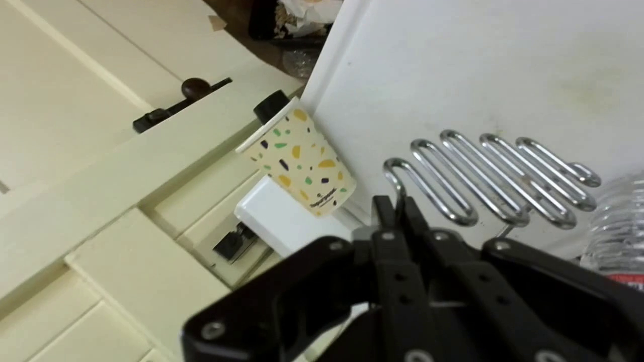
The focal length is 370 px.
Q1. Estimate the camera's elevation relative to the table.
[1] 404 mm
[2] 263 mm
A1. 2

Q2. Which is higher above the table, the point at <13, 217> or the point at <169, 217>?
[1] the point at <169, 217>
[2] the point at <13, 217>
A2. 2

